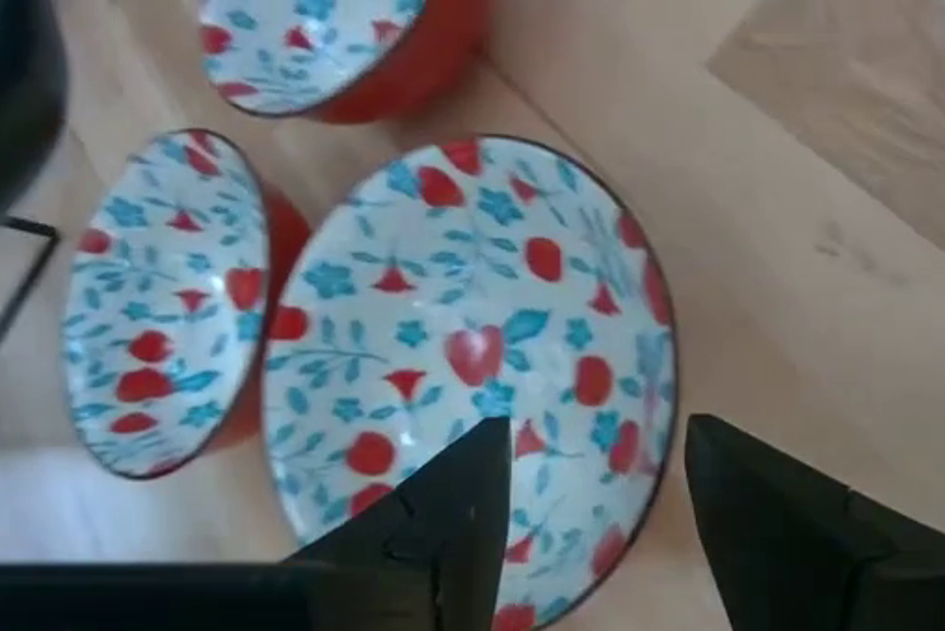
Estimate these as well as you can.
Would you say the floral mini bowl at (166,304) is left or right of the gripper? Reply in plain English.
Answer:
To bring the tool in line with the floral mini bowl at (166,304), nudge it left.
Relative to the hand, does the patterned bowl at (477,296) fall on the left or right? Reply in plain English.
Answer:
The lateral correction needed for the patterned bowl at (477,296) is to the left.
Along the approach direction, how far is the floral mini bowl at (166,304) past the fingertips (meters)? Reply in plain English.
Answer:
Counting only the direction the gripper points, the floral mini bowl at (166,304) is ahead of the jaw tips by 0.14 m.
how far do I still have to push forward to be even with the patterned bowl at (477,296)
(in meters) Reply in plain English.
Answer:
For the fingertips to be even with the patterned bowl at (477,296), the arm must advance 0.08 m.
